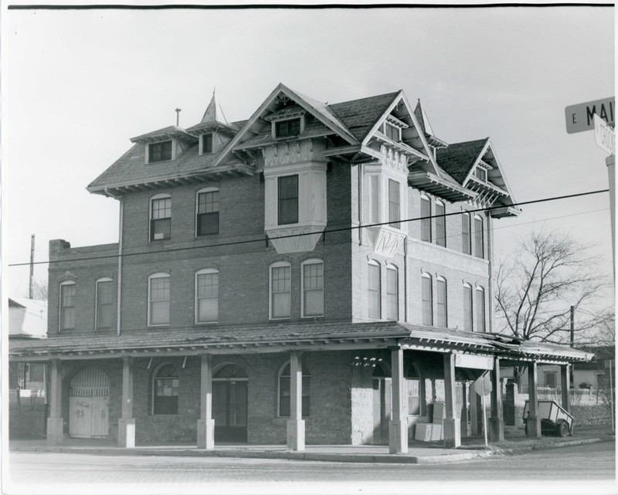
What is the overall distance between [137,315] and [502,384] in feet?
61.3

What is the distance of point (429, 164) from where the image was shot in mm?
31625

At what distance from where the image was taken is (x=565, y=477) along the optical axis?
18500mm

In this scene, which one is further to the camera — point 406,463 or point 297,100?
point 297,100

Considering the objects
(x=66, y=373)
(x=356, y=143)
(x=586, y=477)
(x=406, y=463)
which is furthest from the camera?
(x=66, y=373)

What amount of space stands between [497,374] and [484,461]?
6942 millimetres

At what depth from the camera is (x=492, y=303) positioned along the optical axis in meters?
36.8

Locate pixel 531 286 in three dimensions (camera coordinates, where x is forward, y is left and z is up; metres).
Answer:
(51.16, -12.14, -2.11)

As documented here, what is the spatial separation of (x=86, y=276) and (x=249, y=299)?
7365mm

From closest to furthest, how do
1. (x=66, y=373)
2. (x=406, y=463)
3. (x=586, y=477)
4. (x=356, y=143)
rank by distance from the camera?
(x=586, y=477)
(x=406, y=463)
(x=356, y=143)
(x=66, y=373)

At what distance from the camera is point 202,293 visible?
104ft

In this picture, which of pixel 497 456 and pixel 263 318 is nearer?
pixel 497 456

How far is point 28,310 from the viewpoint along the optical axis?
4475 centimetres

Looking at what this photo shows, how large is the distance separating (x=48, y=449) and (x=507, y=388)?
19.9 m

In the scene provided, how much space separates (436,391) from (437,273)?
13.6ft

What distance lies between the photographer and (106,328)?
3369 cm

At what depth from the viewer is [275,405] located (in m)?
29.3

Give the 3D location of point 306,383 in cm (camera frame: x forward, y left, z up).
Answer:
(2892, 8, -420)

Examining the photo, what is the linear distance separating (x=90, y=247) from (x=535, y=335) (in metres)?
28.1

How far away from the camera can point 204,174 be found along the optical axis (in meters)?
31.5

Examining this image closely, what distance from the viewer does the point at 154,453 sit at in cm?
2747

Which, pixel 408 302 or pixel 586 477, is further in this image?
pixel 408 302

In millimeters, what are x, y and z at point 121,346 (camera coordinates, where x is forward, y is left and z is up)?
(29484, 5901, -3115)
